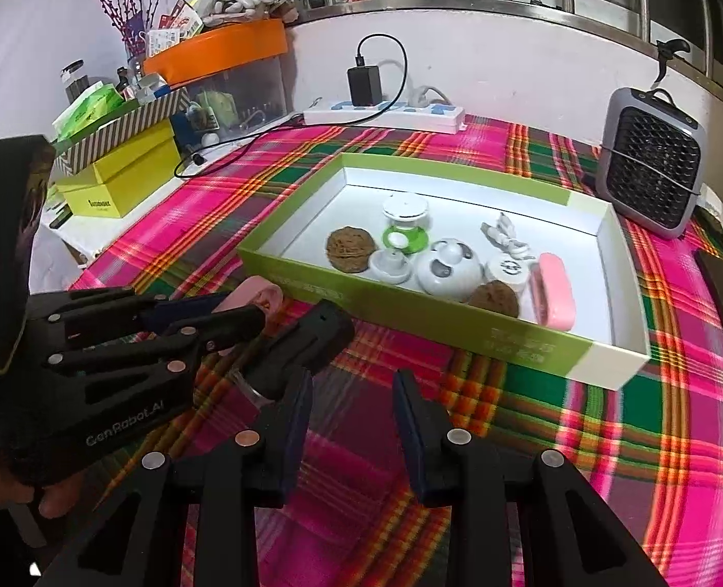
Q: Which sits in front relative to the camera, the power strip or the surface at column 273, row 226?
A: The surface at column 273, row 226
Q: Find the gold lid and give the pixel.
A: The camera can't see the gold lid from here.
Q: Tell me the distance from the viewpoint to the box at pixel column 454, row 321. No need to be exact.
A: About 147mm
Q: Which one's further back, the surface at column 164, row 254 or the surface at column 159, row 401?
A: The surface at column 164, row 254
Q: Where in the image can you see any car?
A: I can't spot any car.
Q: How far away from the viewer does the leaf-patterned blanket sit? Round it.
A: This image doesn't seem to have a leaf-patterned blanket in it.
